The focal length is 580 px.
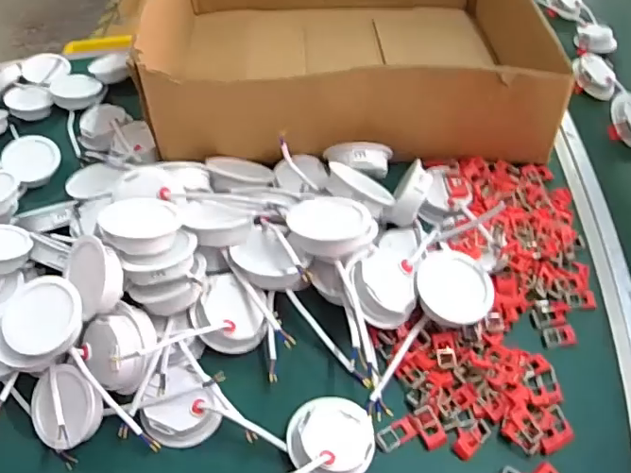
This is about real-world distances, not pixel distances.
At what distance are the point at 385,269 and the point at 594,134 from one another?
0.421 meters

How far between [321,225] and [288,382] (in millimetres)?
139

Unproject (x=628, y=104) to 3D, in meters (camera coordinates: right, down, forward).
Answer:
(0.429, -0.179, 0.688)

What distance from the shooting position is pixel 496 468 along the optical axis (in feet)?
1.463

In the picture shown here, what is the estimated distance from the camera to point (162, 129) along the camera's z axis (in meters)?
0.612

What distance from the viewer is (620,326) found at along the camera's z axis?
1.761 ft

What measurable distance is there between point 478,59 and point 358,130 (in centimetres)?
30.1

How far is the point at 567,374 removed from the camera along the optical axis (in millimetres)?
504

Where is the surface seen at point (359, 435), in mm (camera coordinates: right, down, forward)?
(39, 156, 441)

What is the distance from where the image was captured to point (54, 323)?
42.9cm

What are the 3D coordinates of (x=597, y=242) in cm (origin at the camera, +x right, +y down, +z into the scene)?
(32.2, 0.2, 60.2)

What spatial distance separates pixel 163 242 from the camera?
1.585 ft

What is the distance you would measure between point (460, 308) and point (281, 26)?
52.3cm

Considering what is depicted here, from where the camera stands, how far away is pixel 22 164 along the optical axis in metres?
0.624

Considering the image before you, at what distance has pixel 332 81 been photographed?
541 millimetres

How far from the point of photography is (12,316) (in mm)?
429
